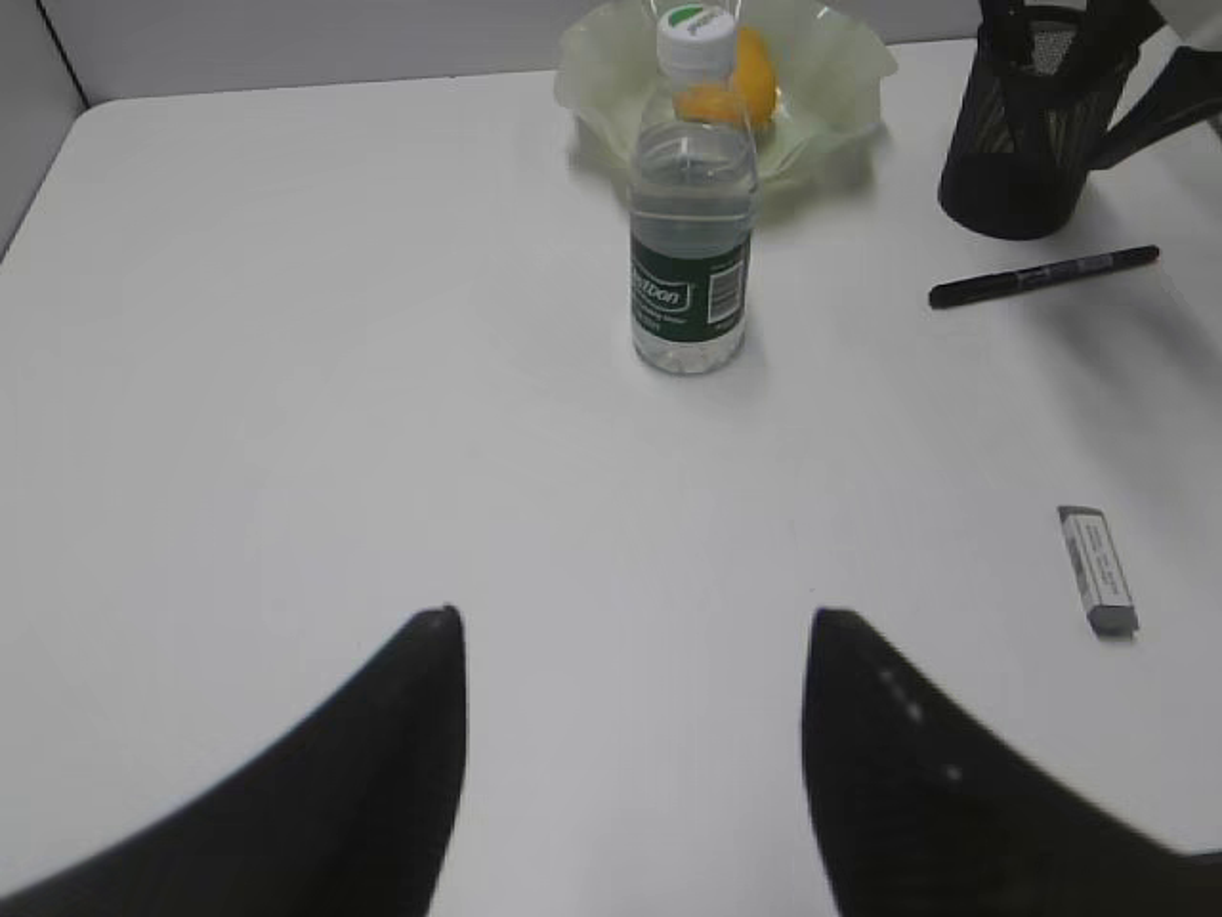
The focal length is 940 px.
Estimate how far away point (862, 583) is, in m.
0.396
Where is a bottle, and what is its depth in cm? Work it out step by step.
Position in the image: (694, 182)
Endpoints: (631, 189), (755, 189)
Span in pixels = 755 − 631 = 124 px
Physical span ≈ 5.4 cm
Distance = focal length × physical span ÷ span in pixels = 940 × 5.4 ÷ 124 = 40.9 cm
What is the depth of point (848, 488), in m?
0.429
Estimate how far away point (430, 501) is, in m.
0.428
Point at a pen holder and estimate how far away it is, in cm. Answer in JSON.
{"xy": [1024, 144], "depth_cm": 50.6}
